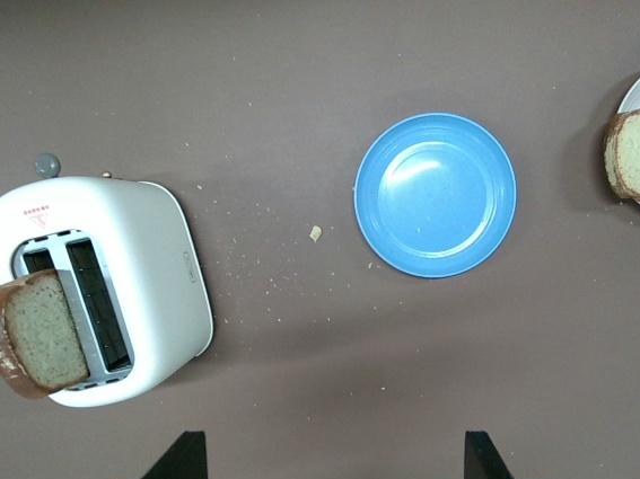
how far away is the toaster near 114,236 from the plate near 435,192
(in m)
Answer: Approx. 0.356 meters.
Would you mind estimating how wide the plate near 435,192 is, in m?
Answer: Approx. 0.196 meters.
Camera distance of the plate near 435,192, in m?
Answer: Approx. 0.545 meters.
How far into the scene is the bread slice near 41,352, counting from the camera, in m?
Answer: Approx. 0.371 meters.
